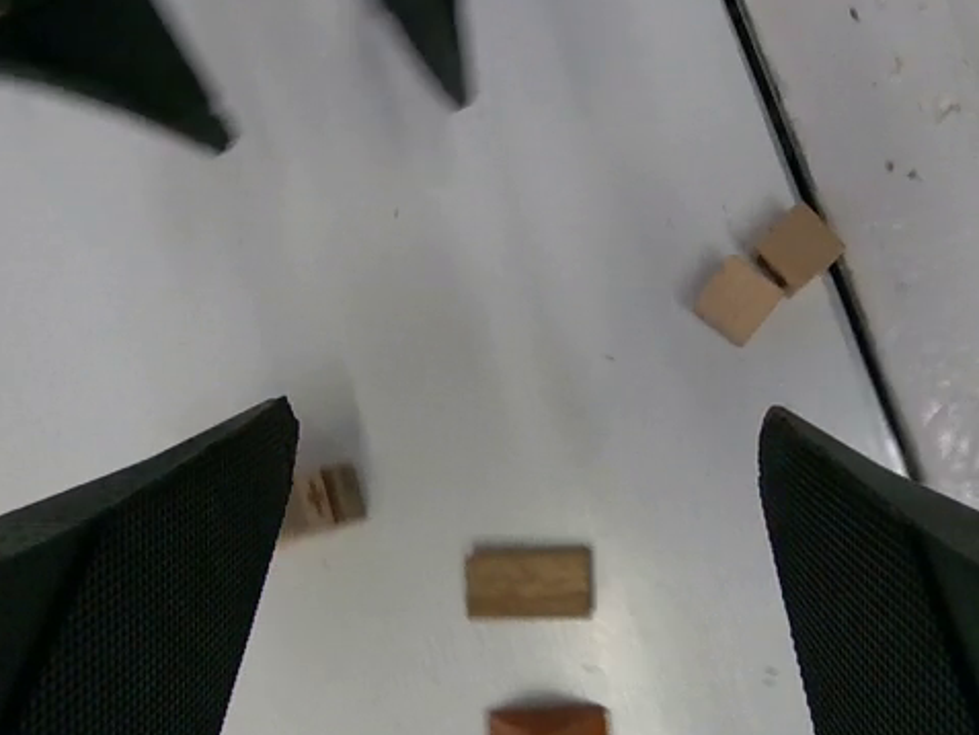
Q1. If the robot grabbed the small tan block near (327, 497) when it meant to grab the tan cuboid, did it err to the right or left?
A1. left

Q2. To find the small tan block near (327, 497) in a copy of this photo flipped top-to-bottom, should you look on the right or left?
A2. left

